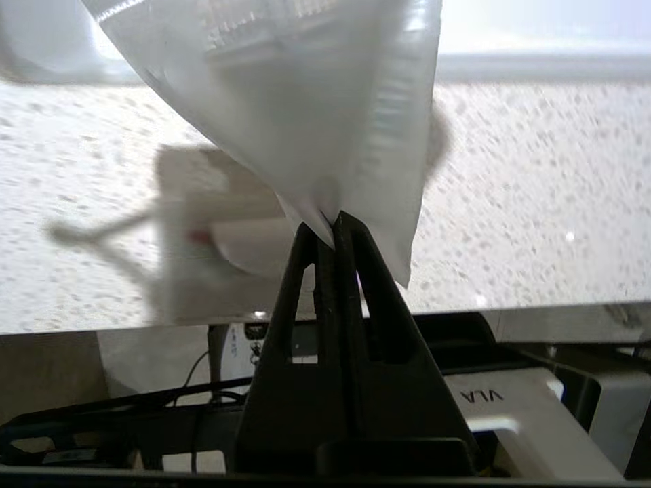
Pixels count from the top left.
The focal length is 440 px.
Operator: How far from the camera would you say the spot at pixel (528,287) is? In centimetres, please. Round it.
Robot: around 27 centimeters
Operator: How far from the camera would you say the spot at pixel (217,271) is? In centimetres, please. Round it.
Robot: around 23 centimeters
Operator: How far from the camera would you say the spot at pixel (134,346) is? In centimetres, please. Round it.
Robot: around 125 centimeters
Operator: How far from the camera would you say the spot at pixel (161,194) is? In centimetres, please. Round it.
Robot: around 21 centimeters
Operator: How far from the camera would you say the spot at pixel (260,238) is? In centimetres, please. Round it.
Robot: around 23 centimeters
Operator: How far from the camera would you say the spot at pixel (612,159) is? In centimetres, please. Round it.
Robot: around 24 centimeters
Operator: Distance between the spot at pixel (134,346) and the spot at pixel (612,159) please
In centimetres, please. Round it.
Robot: around 128 centimeters
Operator: Along the viewing direction, how far away is the spot at pixel (102,354)? In centimetres, please. Round it.
Robot: around 125 centimeters
